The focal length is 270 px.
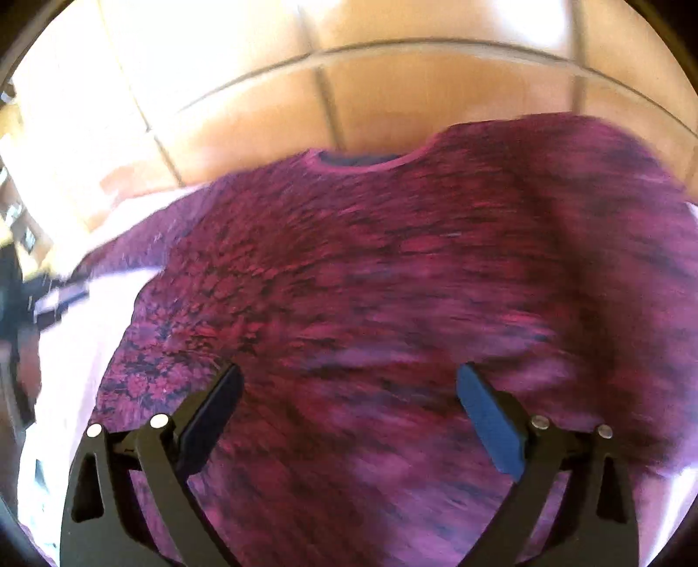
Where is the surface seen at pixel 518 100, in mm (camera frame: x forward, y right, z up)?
(268, 254, 286)

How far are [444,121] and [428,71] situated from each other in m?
0.08

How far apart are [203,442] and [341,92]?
0.42 meters

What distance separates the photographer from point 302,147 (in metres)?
0.40

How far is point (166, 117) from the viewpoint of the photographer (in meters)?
0.35

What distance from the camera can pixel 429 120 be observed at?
0.33m

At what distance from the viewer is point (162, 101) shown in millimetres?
318

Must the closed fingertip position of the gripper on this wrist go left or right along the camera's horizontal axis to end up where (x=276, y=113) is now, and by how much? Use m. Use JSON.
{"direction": "left", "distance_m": 0.116}

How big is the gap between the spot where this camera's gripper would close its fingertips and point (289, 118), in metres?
0.40

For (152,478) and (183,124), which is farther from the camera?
(183,124)

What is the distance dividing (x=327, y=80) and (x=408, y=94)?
0.12 m

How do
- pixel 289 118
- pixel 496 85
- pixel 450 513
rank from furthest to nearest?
pixel 289 118 → pixel 496 85 → pixel 450 513

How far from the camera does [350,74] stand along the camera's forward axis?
0.29m

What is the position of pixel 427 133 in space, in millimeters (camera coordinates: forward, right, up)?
(348, 120, 241)

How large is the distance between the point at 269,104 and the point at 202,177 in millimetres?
240

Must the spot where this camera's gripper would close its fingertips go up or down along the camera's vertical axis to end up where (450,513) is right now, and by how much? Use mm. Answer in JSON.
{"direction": "down", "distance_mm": 80}

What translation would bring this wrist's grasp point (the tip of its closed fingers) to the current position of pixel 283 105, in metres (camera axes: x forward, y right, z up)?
(0.210, -0.102, 0.326)

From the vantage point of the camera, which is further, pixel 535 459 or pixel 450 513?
pixel 450 513

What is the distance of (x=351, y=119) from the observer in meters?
0.35

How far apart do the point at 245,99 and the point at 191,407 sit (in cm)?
44.6

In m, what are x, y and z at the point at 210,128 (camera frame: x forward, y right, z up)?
(0.378, -0.250, 0.296)

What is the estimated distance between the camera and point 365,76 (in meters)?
0.29

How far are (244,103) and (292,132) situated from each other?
9.9cm

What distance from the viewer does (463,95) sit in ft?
0.96

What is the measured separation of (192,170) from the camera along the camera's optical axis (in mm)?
465

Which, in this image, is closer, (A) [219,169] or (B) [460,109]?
(B) [460,109]

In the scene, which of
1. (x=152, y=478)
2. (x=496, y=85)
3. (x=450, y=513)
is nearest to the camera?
(x=152, y=478)
